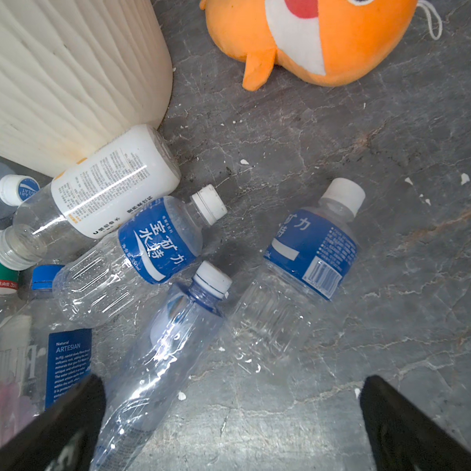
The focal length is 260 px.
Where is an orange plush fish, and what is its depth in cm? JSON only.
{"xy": [327, 40], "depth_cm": 20.7}
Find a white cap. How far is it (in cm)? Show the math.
Position in the image: (346, 192)
Edge pixels: (329, 185), (362, 203)
Apparent size = sqrt((362 - 329)^2 + (203 - 185)^2) = 38 px
Real size ≈ 2.9 cm
Depth = focal length * real size / apparent size = 260 * 2.9 / 38 = 19.8 cm
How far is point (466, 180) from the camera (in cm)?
24.4
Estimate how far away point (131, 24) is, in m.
0.220
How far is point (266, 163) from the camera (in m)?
0.278
